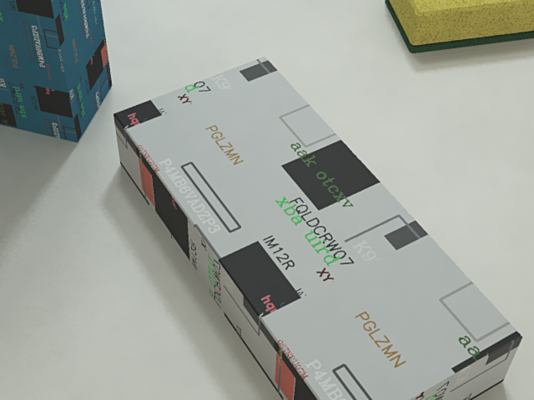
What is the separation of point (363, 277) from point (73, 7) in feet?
0.717

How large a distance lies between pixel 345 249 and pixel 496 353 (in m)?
0.088

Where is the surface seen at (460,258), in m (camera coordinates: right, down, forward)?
(0.107, 0.033, 0.501)

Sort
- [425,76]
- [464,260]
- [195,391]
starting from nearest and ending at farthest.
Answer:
[195,391] < [464,260] < [425,76]

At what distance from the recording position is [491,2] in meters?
0.598

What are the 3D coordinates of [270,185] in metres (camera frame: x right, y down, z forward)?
(0.002, -0.008, 0.476)

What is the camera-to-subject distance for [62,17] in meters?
0.488

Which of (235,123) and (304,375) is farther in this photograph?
(235,123)

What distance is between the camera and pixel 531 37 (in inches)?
24.69

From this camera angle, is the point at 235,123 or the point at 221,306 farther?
the point at 235,123

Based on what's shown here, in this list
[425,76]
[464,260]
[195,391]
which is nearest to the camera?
[195,391]

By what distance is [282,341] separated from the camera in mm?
414

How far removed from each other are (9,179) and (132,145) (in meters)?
0.084

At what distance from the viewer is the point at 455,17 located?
598 millimetres

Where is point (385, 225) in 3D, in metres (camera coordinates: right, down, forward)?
(0.060, 0.013, 0.460)

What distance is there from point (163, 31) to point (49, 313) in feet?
0.775

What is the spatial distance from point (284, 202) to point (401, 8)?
21.4cm

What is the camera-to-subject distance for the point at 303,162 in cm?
48.8

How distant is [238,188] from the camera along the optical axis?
0.474 m

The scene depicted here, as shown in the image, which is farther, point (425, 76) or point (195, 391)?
point (425, 76)

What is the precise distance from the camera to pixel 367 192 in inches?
18.68

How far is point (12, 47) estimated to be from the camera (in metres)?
0.505

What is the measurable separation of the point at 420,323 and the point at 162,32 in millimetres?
301
